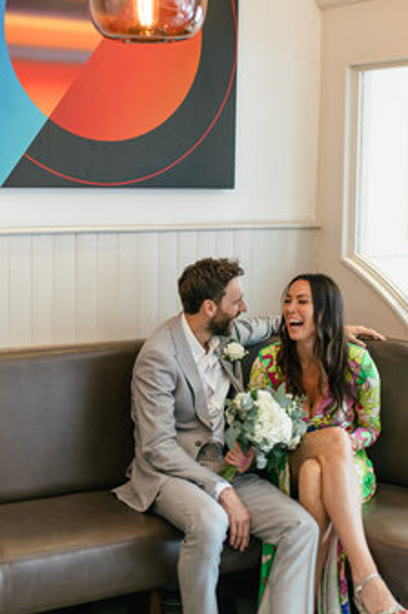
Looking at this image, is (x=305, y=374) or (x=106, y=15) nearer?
(x=106, y=15)

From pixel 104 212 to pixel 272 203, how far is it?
81cm

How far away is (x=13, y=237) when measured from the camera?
12.5 feet

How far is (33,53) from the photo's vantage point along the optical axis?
3733 mm

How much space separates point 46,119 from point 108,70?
31cm

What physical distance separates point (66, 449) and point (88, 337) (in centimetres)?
56

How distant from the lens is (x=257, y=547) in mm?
3436

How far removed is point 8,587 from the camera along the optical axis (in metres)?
2.99

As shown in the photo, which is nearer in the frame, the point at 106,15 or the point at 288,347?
the point at 106,15

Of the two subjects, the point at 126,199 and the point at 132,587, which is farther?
the point at 126,199

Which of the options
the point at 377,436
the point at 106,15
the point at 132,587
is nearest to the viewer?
the point at 106,15

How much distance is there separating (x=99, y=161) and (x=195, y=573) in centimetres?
159

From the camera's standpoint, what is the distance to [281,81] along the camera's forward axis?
4.41 m

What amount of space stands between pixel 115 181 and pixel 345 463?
140 cm

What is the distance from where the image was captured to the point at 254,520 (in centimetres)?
334

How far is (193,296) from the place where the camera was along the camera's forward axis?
352 cm

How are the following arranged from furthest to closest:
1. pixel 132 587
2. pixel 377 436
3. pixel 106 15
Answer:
pixel 377 436 > pixel 132 587 > pixel 106 15

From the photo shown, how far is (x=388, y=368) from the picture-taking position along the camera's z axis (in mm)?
3940

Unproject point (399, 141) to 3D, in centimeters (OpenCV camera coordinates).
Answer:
(78, -67, 419)

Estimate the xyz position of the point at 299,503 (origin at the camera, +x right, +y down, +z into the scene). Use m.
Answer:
(0.31, 0.63, 3.40)

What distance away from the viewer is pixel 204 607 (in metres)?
3.15

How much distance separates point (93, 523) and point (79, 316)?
98 cm

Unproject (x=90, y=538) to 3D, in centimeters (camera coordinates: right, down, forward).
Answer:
(-34, 69, 315)
